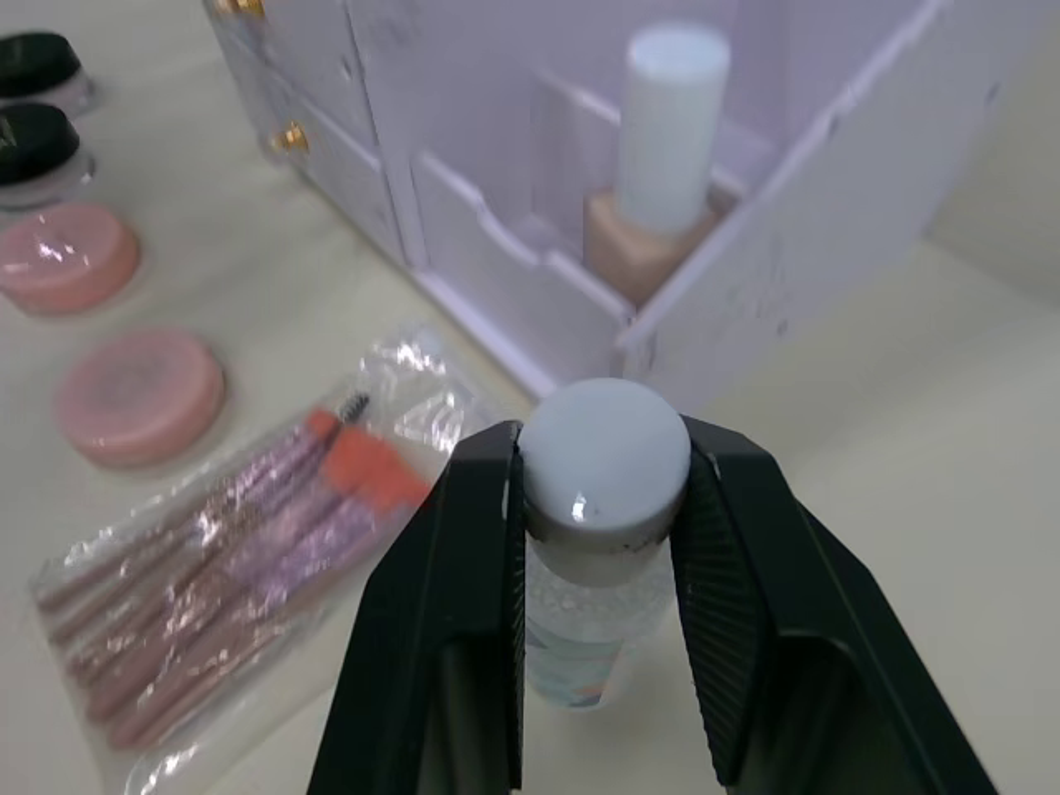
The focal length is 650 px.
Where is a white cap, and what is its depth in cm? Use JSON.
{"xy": [679, 58], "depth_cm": 14.3}
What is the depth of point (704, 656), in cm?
7.6
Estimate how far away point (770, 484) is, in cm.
7.2
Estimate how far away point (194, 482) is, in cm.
22.5
